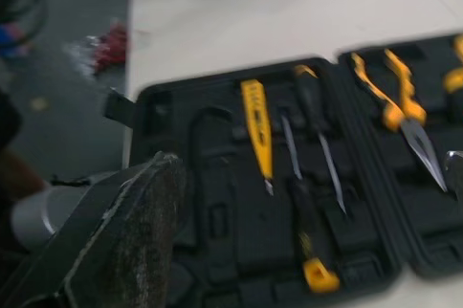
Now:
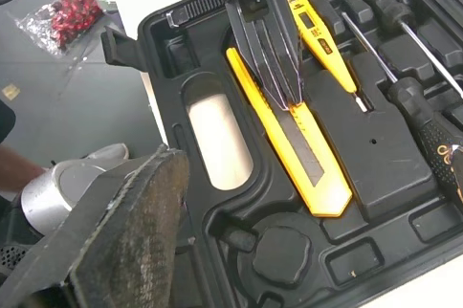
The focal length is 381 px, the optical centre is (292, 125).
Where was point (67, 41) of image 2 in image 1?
[102, 70]
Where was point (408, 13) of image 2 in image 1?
[328, 129]
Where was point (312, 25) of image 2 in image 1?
[260, 121]
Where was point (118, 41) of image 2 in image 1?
[116, 100]
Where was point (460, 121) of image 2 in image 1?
[329, 220]
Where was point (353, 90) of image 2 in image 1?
[269, 177]
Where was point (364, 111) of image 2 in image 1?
[270, 195]
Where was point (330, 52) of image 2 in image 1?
[264, 144]
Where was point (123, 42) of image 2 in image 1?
[120, 102]
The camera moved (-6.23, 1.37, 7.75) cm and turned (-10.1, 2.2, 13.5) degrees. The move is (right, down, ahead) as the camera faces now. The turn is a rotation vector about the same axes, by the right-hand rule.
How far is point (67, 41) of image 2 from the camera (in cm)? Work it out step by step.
Match in image 1: (102, 70)
Lens distortion: small
With the camera's turn undone = (102, 70) rotated by (10.1, -2.2, -13.5) degrees = (61, 49)
Disparity in y = 49 - 41 = 8 px, too small to triangulate
Estimated depth ≈ 136.0 cm
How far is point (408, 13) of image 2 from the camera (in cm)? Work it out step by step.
Match in image 1: (328, 129)
Lens distortion: small
With the camera's turn undone = (328, 129) rotated by (10.1, -2.2, -13.5) degrees = (306, 55)
Disparity in x = 306 - 408 = -102 px
Pixels from centre = 306 - 292 = 14 px
Depth = (focal length × move right - pixels from centre × move ahead) / disparity = (381 × (-6.23) - 14 × 7.75) / (-102) = (-2373.63 - 108.5) / (-102) = -2482.13 / (-102) = 24.3 cm
